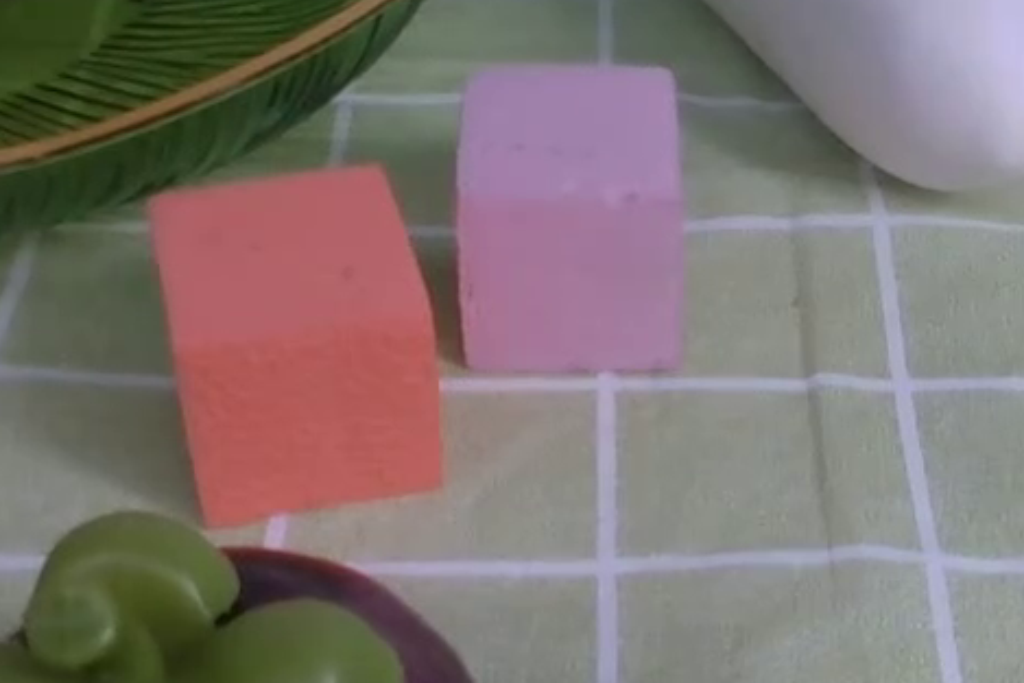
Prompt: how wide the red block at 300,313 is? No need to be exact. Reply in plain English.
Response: Looks like 0.03 meters.

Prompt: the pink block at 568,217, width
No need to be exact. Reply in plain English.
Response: My estimate is 0.03 meters.

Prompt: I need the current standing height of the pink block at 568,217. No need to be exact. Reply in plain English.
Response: It stands 0.04 meters high.

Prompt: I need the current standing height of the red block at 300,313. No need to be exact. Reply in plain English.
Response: It stands 0.04 meters high.

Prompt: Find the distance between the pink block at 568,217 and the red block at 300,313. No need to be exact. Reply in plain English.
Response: About 0.04 meters, straight-line.

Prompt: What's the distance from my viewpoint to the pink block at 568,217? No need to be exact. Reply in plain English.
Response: About 0.29 meters from the camera.

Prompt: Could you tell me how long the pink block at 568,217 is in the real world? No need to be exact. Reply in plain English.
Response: Best guess, 0.05 meters.

